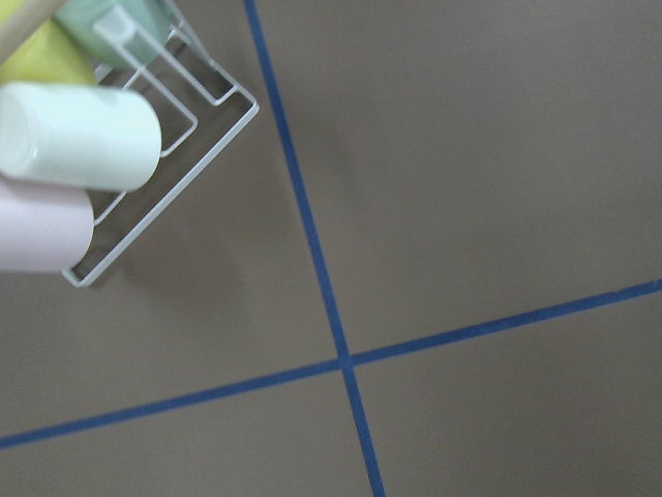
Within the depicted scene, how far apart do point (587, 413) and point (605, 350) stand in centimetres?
5.3

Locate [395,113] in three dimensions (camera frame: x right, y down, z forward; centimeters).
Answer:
(5.2, -11.2, 39.2)

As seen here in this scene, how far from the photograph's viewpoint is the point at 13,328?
405 mm

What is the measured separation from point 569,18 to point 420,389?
0.334 m

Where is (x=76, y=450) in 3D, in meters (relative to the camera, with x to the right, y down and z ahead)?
(-0.217, 0.170, 0.408)

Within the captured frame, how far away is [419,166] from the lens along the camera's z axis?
1.309 feet

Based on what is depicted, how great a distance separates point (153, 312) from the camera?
40.8 centimetres

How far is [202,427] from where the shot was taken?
40.3 cm

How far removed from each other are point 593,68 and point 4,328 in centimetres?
53.9

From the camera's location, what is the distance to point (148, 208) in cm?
39.8

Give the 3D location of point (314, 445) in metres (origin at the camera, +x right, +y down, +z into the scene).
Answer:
(-0.014, 0.161, 0.399)

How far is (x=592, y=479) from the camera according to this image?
0.386 metres

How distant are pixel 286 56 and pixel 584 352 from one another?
13.54 inches

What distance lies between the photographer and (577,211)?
394mm

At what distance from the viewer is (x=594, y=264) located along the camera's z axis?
0.391m

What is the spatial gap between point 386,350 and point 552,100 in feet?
0.811

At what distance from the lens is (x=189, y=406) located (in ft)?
1.296

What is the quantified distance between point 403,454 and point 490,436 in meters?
0.072
